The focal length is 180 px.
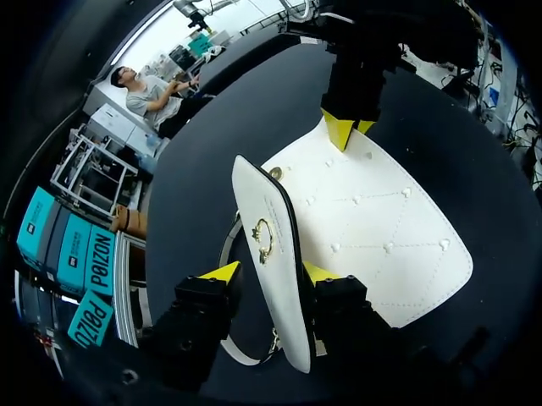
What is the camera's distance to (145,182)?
3.028m

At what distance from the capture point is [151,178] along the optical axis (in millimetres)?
3024

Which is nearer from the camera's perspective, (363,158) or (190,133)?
(363,158)

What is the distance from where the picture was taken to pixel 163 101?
1.180m

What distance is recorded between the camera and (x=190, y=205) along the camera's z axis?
0.321m

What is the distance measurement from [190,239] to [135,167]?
12.177 ft

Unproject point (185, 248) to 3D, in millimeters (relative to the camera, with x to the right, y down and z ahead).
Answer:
(-150, 82, 281)

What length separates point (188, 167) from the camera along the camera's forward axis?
398mm

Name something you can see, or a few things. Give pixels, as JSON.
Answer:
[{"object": "gold clasp", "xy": [263, 239]}]

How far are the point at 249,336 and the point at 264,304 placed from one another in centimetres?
4.7

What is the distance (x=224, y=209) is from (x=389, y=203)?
8.65 inches

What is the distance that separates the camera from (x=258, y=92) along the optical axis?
38.0cm

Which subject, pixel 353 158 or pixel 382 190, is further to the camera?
pixel 353 158

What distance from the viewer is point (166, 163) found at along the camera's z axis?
512 mm

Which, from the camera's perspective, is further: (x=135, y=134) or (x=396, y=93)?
(x=135, y=134)

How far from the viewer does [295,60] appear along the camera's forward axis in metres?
0.381

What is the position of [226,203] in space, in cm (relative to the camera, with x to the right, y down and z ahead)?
(-6.7, 0.3, 26.8)

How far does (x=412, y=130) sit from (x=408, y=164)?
0.179 feet
